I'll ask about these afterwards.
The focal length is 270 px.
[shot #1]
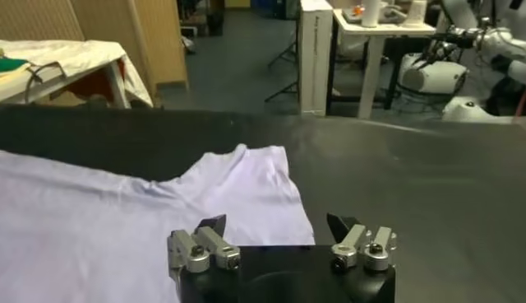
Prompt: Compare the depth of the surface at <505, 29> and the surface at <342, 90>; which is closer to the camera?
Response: surface at <505, 29>

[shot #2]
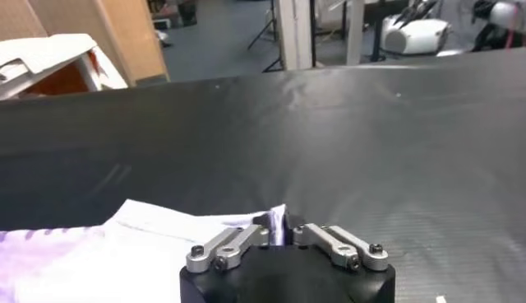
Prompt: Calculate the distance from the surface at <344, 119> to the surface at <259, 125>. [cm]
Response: 11.1

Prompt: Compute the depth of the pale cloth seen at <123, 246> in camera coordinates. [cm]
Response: 23.3

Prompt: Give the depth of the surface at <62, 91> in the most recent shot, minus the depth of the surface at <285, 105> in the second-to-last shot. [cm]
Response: -126.0

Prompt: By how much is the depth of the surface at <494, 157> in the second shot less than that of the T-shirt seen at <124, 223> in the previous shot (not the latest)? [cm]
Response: 5.0

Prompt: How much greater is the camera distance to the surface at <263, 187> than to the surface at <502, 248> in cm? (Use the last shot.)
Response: 7.6

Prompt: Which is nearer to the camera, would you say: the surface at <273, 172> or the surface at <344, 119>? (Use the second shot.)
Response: surface at <273, 172>

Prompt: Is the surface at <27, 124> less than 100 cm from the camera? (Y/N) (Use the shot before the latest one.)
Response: Y

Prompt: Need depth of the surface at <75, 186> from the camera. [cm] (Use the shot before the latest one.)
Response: 37.4

